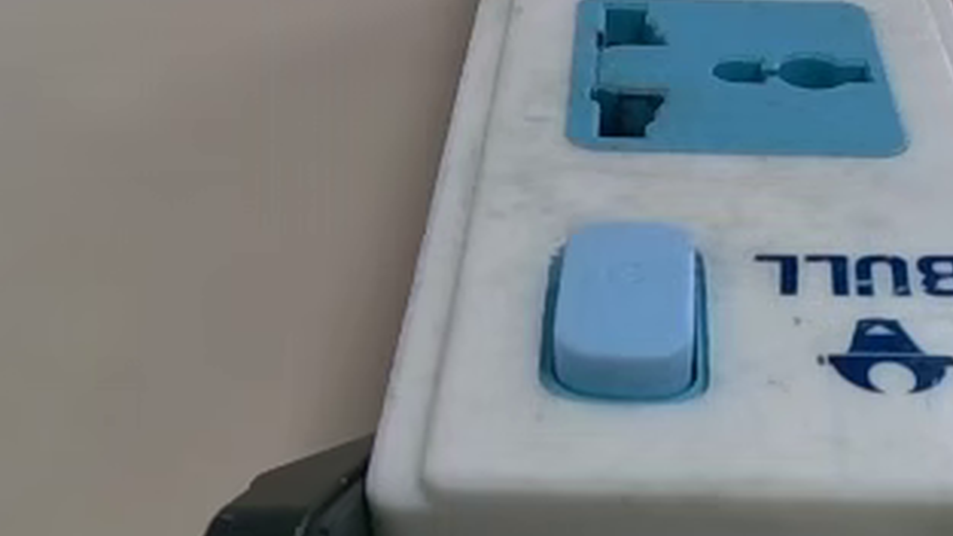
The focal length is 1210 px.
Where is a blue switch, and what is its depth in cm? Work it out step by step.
Position in the image: (625, 342)
Endpoints: (552, 312), (701, 312)
Apparent span = 701 - 552 = 149 px
Real span ≈ 1.1 cm
Distance = focal length × real span / apparent span = 1210 × 1.1 / 149 = 8.9 cm
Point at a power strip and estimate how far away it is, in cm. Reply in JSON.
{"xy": [753, 412], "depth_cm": 9.0}
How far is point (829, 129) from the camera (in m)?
0.12
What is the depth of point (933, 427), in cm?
8.8
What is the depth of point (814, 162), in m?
0.11
